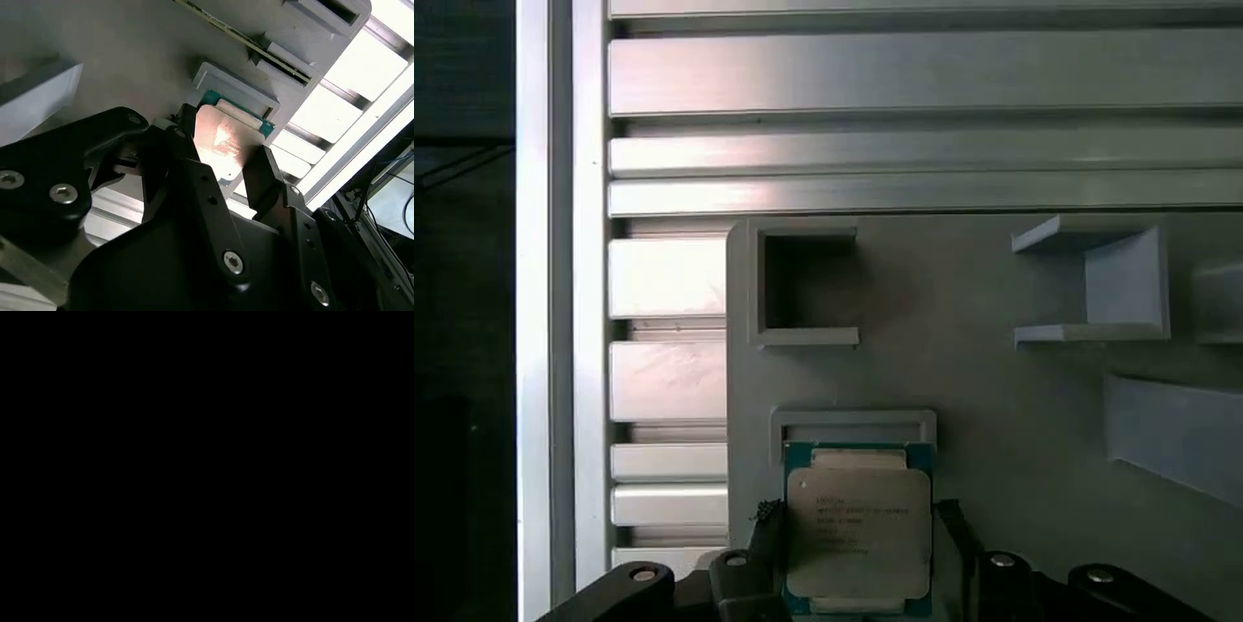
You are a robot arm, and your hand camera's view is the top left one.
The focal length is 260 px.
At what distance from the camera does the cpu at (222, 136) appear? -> It's about 14.4 cm away.
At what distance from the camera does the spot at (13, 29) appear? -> It's about 15.5 cm away.
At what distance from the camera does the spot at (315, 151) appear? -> It's about 20.6 cm away.
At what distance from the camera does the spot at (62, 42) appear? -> It's about 15.8 cm away.
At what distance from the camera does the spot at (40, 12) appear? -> It's about 14.9 cm away.
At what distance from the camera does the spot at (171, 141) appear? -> It's about 10.2 cm away.
